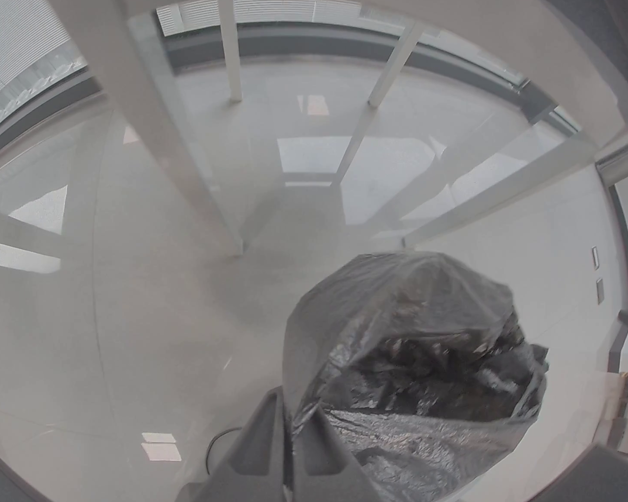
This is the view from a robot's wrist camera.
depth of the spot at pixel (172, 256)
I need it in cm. The depth is 33 cm.
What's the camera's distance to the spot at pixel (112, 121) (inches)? Roughly 15 in from the viewpoint.
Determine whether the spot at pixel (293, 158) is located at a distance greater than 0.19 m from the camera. Yep.
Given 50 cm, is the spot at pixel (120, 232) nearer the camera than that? Yep.
